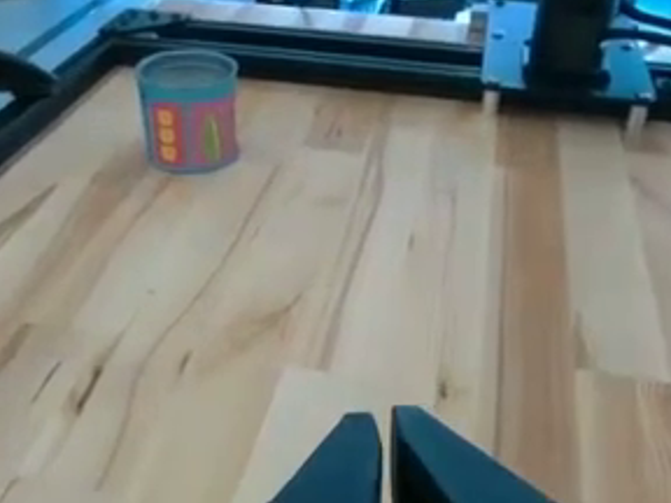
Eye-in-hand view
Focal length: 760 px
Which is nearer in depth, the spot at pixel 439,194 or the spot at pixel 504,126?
spot at pixel 439,194
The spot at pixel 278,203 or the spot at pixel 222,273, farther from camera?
spot at pixel 278,203
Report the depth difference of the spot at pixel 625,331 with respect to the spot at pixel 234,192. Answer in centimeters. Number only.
-9.8
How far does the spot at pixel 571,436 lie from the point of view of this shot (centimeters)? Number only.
31.9
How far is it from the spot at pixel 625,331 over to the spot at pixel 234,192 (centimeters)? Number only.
24.3
